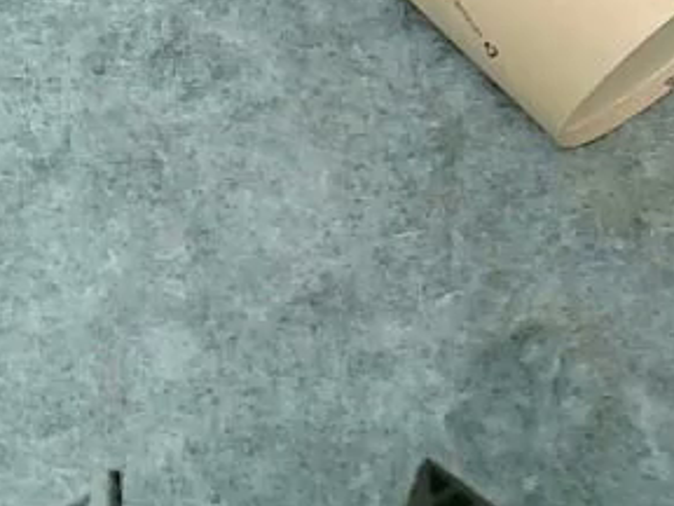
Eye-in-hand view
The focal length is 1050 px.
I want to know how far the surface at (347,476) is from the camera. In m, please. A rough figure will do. The camera sees the surface at (347,476) at a depth of 0.18 m.
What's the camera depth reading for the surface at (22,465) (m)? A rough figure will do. The depth of the surface at (22,465) is 0.17 m.
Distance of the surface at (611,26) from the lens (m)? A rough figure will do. The estimated depth of the surface at (611,26) from the camera is 0.17 m.
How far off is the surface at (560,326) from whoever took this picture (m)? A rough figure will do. From the lens, the surface at (560,326) is about 0.19 m away.
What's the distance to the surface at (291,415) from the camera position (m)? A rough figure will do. The distance from the camera to the surface at (291,415) is 0.18 m.
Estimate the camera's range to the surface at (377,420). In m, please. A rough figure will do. From the viewpoint of this photo, the surface at (377,420) is 0.18 m away.
